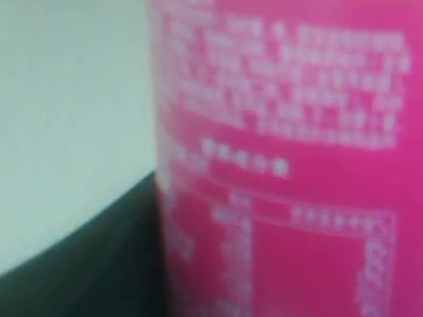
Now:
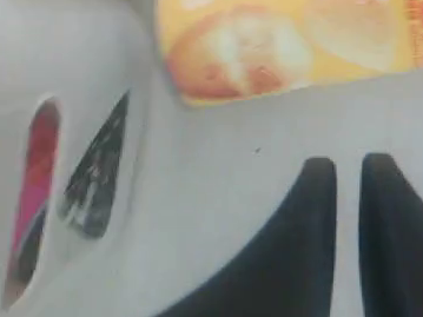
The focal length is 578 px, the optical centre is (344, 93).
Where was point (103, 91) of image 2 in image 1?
out of view
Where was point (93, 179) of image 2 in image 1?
out of view
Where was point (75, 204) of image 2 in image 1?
out of view
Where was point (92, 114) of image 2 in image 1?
out of view
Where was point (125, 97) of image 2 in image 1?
out of view
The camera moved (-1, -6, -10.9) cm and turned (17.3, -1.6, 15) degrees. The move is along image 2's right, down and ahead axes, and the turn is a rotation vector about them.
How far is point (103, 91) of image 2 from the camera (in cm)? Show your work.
Match in image 1: out of view, so can't triangulate
Depth by eye: about 27.2 cm
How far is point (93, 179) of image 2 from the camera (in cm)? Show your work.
Match in image 1: out of view, so can't triangulate
Depth by eye: about 27.3 cm
